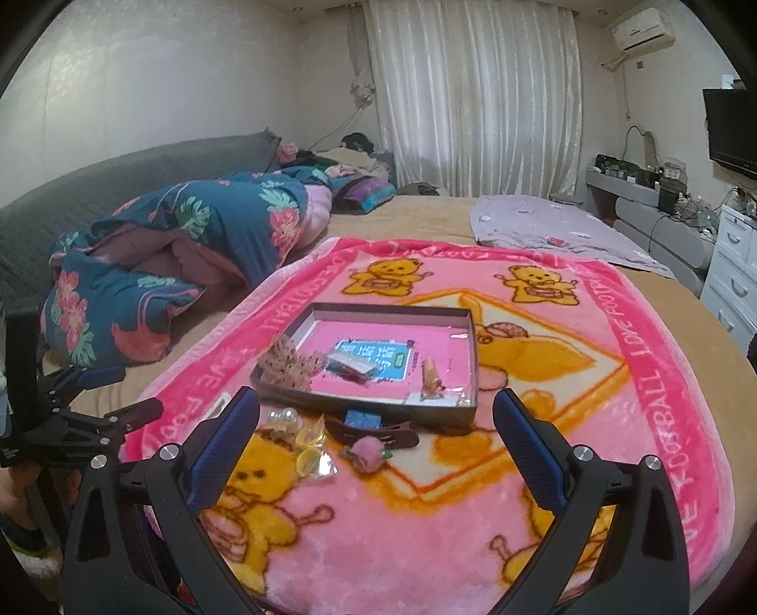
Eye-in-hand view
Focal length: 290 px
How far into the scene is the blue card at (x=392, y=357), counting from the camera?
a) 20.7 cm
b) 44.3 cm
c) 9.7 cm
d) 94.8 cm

b) 44.3 cm

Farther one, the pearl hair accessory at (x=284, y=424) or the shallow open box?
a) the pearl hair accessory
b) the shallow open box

b) the shallow open box

